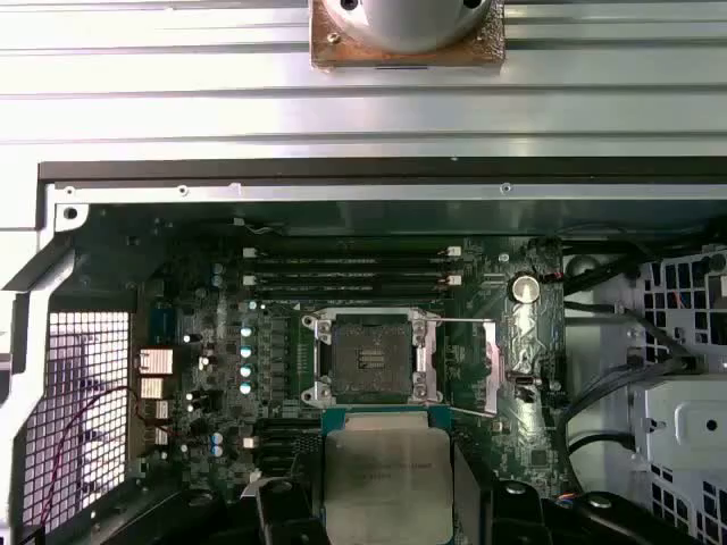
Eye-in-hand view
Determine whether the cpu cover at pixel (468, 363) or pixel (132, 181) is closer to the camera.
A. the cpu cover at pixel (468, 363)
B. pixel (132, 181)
B. pixel (132, 181)

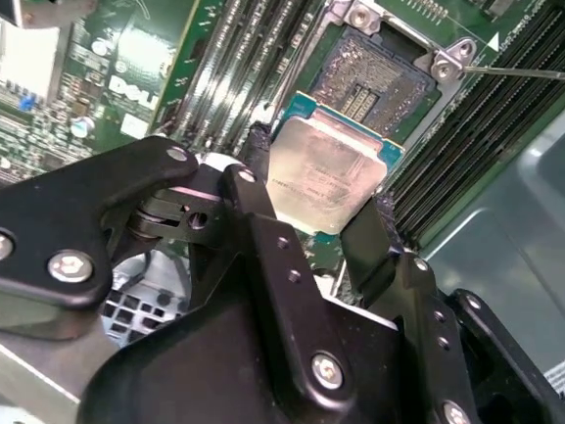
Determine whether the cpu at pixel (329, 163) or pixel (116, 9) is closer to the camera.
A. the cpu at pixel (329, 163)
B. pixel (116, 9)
A. the cpu at pixel (329, 163)

